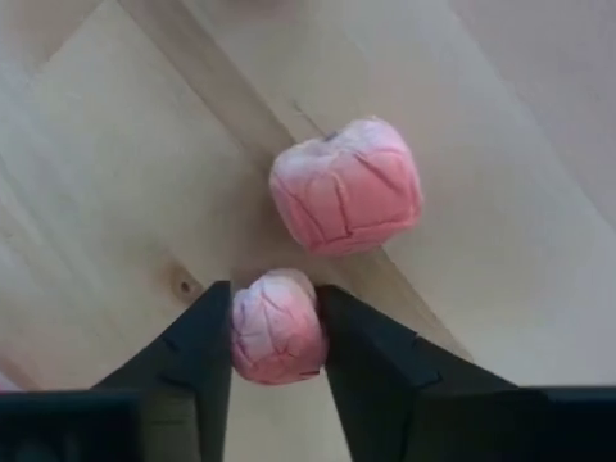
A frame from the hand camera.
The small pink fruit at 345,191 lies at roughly 8.6 cm from the camera.
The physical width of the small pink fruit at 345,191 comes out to 2.9 cm.
